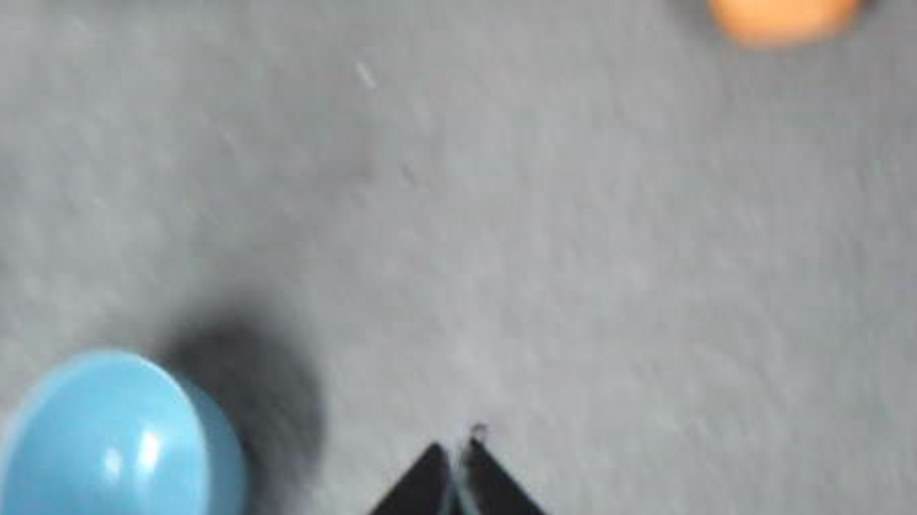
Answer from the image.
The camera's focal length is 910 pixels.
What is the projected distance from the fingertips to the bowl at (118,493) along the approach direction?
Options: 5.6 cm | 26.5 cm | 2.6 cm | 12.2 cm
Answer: 26.5 cm
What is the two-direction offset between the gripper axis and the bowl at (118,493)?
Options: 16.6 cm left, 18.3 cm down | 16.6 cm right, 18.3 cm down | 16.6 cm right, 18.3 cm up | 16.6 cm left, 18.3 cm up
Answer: 16.6 cm left, 18.3 cm down
